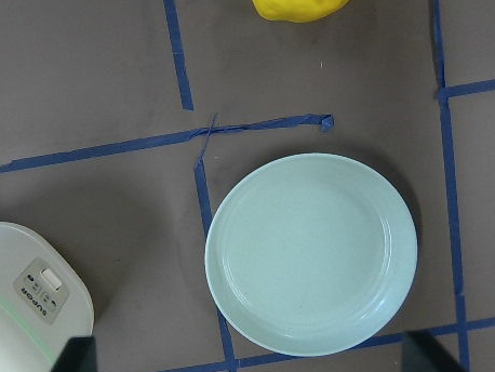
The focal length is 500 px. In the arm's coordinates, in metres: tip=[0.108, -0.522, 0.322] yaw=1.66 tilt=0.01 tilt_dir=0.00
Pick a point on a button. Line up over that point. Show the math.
Button: pixel (49, 276)
Going straight down, the gripper lands at: (222, 188)
Error right in the picture ≈ -0.147 m
Error up in the picture ≈ -0.059 m
Picture right, in the arm's axes = (cos(yaw), sin(yaw)) = (cos(1.66), sin(1.66)) = (-0.089, 0.996)
Picture up, in the arm's axes = (-sin(yaw), cos(yaw)) = (-0.996, -0.089)
Move = error right × picture right + error up × picture up = -0.147 × (-0.089, 0.996) + (-0.059) × (-0.996, -0.089) = (0.072, -0.141) m
New position = tip + move = (0.108, -0.522) + (0.072, -0.141) = (0.180, -0.663) m
Distance to move = √(0.072² + (-0.141)²) = 0.158 m
Lined up to begin with (within 0.02 m)? 0.158 ≥ 0.02, so no
